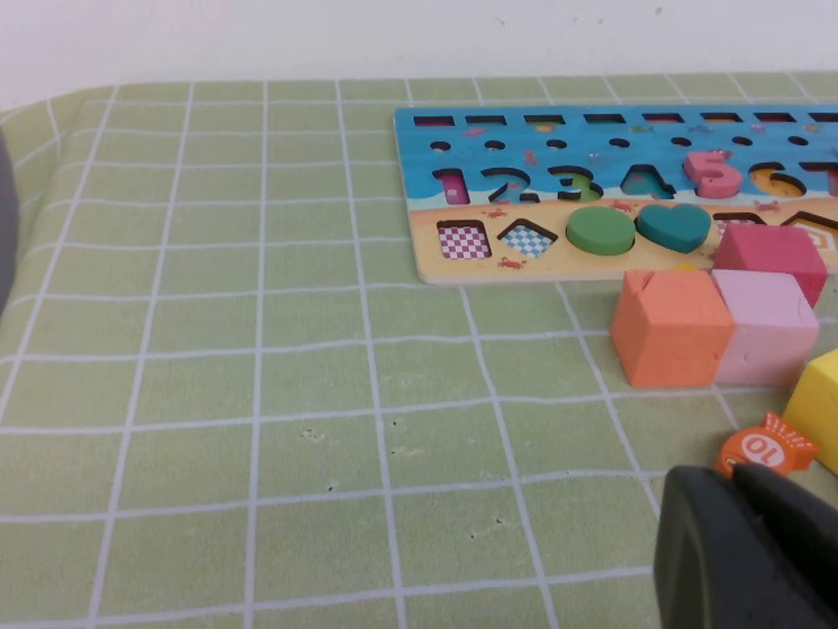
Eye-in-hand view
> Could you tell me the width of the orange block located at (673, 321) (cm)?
5.2 centimeters
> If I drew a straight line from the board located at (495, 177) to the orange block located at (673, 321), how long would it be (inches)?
7.0 inches
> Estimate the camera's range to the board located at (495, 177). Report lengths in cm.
46.1 centimeters
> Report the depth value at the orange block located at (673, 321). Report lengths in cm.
31.5 centimeters
